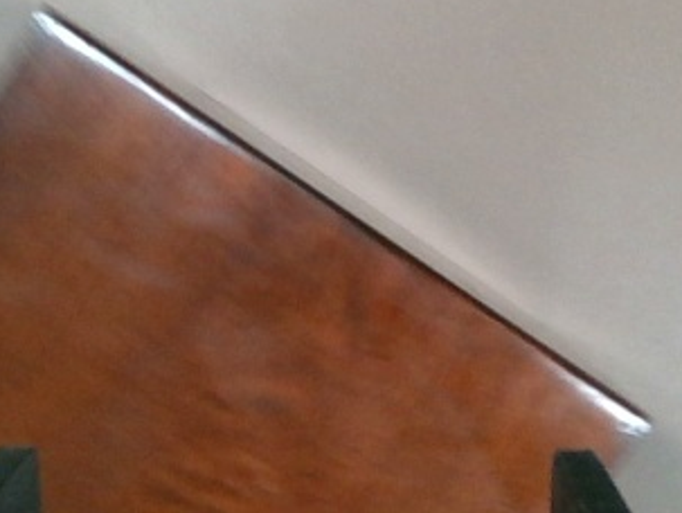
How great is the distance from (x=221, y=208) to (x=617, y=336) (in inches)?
11.51

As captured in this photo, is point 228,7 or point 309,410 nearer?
point 309,410

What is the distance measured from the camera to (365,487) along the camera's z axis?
0.311 m

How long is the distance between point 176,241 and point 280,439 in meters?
0.078

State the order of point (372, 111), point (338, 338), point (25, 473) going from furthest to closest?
point (372, 111)
point (338, 338)
point (25, 473)

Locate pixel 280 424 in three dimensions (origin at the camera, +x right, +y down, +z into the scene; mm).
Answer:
(-21, 58, 312)

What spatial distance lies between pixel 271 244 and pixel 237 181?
25mm

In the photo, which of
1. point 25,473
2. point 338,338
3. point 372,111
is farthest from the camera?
point 372,111

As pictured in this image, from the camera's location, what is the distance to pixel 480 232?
1.679 feet

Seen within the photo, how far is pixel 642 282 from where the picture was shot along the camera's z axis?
50.8 centimetres

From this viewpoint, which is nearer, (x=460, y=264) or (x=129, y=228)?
(x=129, y=228)

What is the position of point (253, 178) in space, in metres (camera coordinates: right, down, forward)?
(-0.031, -0.028, 0.307)

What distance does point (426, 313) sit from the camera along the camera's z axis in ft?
1.003

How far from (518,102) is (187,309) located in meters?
0.273

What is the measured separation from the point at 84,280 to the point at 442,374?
131 mm

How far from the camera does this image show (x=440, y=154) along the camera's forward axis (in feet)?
1.677

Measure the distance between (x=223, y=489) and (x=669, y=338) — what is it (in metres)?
0.303

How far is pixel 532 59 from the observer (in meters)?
0.505

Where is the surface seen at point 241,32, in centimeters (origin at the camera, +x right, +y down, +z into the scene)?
(-6.0, -13.5, 51.5)

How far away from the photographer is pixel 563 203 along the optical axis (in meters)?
0.508

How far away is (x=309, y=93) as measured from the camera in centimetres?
51.4

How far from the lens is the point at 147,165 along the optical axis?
12.21 inches
